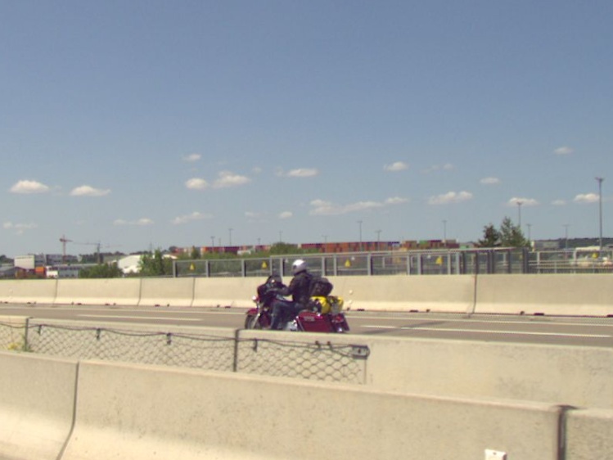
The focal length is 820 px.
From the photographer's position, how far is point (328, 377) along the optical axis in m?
7.26

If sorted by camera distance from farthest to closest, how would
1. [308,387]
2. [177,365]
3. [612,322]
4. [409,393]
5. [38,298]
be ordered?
[38,298] → [612,322] → [177,365] → [308,387] → [409,393]

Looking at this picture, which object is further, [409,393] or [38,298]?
[38,298]

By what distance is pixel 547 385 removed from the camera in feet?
20.4

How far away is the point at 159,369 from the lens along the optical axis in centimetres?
846

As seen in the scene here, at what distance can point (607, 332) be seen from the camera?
20.4 metres

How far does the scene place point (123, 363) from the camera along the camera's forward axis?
8.81 metres

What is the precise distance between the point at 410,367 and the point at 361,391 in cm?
52

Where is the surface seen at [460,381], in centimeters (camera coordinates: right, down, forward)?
(119, 116, 657)

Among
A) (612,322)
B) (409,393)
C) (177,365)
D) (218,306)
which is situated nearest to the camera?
(409,393)

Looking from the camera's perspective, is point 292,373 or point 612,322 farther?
point 612,322

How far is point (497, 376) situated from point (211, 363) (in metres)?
2.91

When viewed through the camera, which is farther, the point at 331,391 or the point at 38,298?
the point at 38,298

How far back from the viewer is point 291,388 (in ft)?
24.4

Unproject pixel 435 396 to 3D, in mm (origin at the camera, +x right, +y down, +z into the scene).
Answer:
(1020, 1300, 6687)

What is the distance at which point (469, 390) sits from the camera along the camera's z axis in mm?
6509

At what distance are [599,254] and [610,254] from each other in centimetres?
64

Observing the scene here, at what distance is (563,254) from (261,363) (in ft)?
139

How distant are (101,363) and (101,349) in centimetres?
16

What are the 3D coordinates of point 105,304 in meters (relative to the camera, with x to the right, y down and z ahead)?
(-9.05, 3.26, 35.98)

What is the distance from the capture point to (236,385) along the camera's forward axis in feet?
25.3

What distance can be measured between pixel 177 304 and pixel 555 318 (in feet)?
50.3

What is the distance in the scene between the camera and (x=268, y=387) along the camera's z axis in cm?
760
